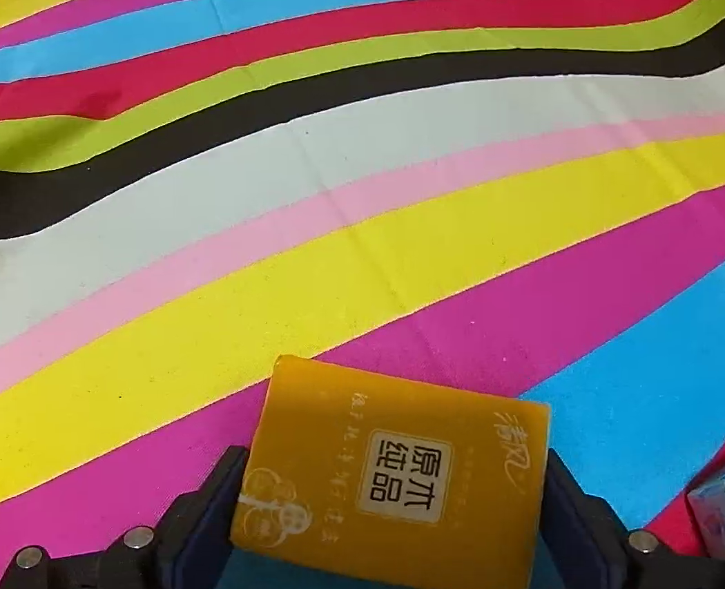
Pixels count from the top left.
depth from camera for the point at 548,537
The point at 548,537 has a depth from the camera of 83 millimeters.
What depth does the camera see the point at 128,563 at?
In camera coordinates, the point at 128,563 has a depth of 60 millimeters.
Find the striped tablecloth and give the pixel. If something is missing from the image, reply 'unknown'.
328,191
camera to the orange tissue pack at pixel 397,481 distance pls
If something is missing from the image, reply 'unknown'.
The orange tissue pack at pixel 397,481 is at a depth of 89 millimeters.
